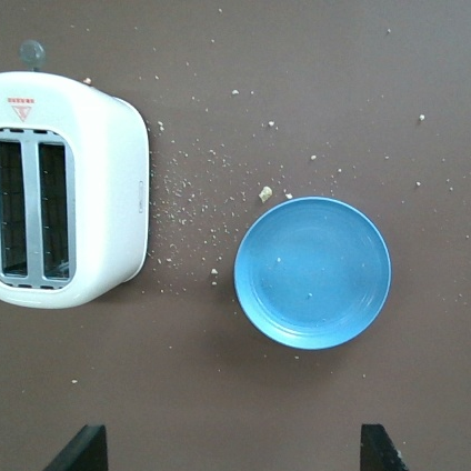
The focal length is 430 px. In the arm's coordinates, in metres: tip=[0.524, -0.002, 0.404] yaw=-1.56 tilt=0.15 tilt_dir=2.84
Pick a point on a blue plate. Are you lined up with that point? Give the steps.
Blue plate: pixel (311, 267)
Going straight down, the gripper lands at: (269, 248)
Gap right in the picture ~ 0.055 m
Gap up in the picture ~ -0.026 m
Picture right, in the arm's axes = (cos(yaw), sin(yaw)) = (cos(-1.56), sin(-1.56)) = (0.011, -1.000)
Picture up, in the arm's axes = (-sin(yaw), cos(yaw)) = (1.000, 0.011)
Move = gap right * picture right + gap up * picture up = 0.055 * (0.011, -1.000) + (-0.026) * (1.000, 0.011) = (-0.025, -0.055) m
New position = tip + move = (0.524, -0.002) + (-0.025, -0.055) = (0.499, -0.057) m
Distance to move = sqrt((-0.025)**2 + (-0.055)**2) = 0.060 m
Lined up (within 0.02 m)? 0.060 >= 0.02, so no
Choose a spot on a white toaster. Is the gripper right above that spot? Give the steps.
White toaster: pixel (57, 172)
Going straight down, the gripper lands at: (269, 248)
Gap right in the picture ~ -0.199 m
Gap up in the picture ~ 0.100 m
Picture right, in the arm's axes = (cos(yaw), sin(yaw)) = (cos(-1.56), sin(-1.56)) = (0.011, -1.000)
Picture up, in the arm's axes = (-sin(yaw), cos(yaw)) = (1.000, 0.011)
Move = gap right * picture right + gap up * picture up = -0.199 * (0.011, -1.000) + 0.100 * (1.000, 0.011) = (0.098, 0.200) m
New position = tip + move = (0.524, -0.002) + (0.098, 0.200) = (0.622, 0.198) m
Distance to move = sqrt(0.098**2 + 0.200**2) = 0.223 m
Lined up (within 0.02 m)? 0.223 >= 0.02, so no
